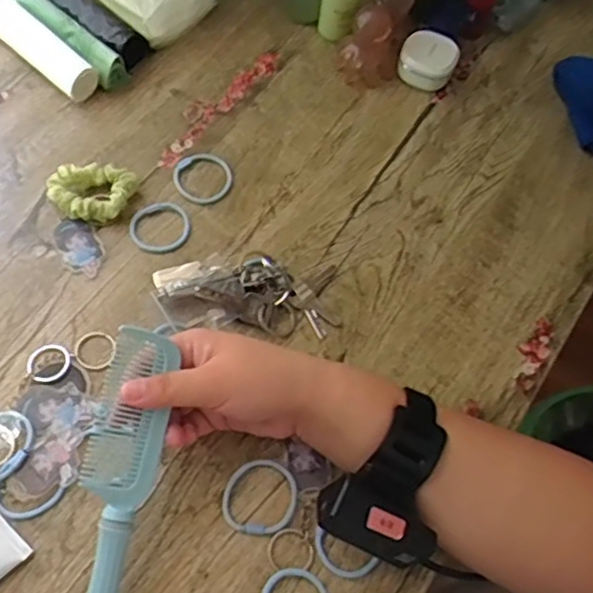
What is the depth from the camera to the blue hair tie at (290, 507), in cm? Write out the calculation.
Edge pixels: (222, 497), (298, 497)
Actual size parallel to the image plane ≈ 5.2 cm
Size in pixels = 298 − 222 = 76 px
Focal length ≈ 670 px
Depth = focal length × actual size ÷ size in pixels = 670 × 5.2 ÷ 76 = 45.8 cm
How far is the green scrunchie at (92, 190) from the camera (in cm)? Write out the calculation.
Edge pixels: (46, 188), (138, 188)
Actual size parallel to the image plane ≈ 7.6 cm
Size in pixels = 138 − 46 = 92 px
Depth = focal length × actual size ÷ size in pixels = 670 × 7.6 ÷ 92 = 55.3 cm
